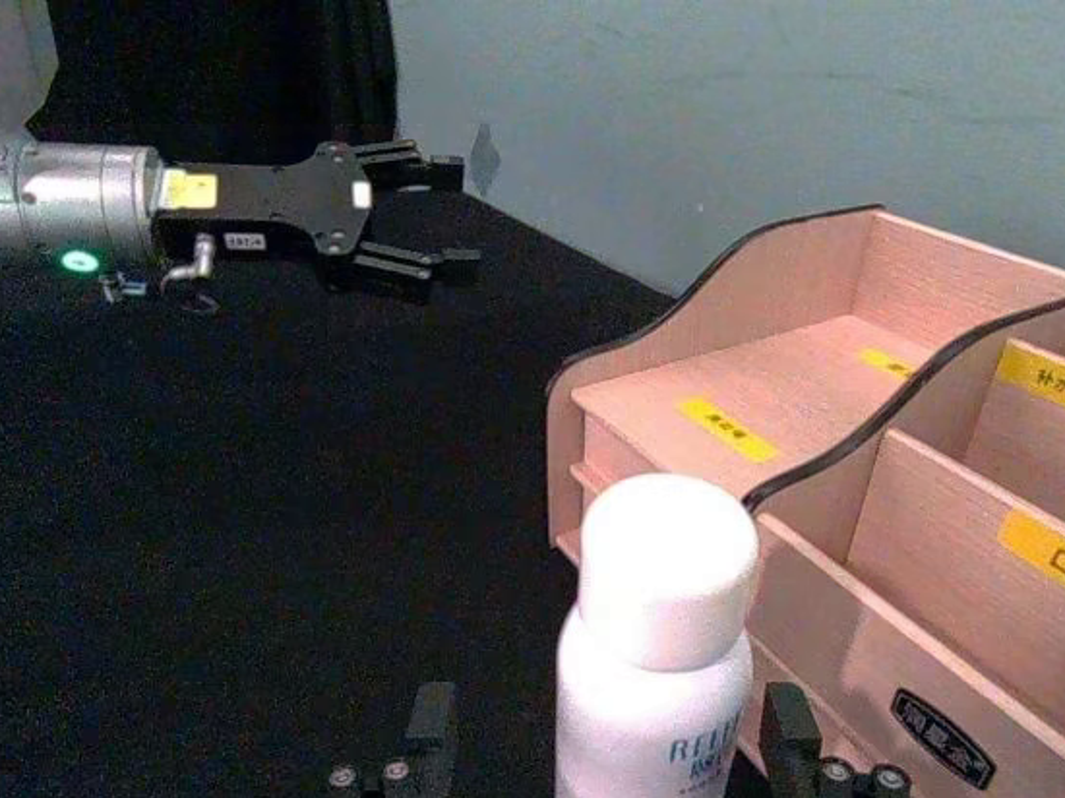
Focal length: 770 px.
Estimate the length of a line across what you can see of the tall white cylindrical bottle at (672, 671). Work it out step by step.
Physical size: about 4.2 cm
Edge pixels: (557, 666), (751, 675)
Size in the image = sqrt((751 - 557)^2 + (675 - 666)^2) = 194 px
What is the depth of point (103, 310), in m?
0.575
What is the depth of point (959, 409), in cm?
28.2
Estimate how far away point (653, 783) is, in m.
0.167
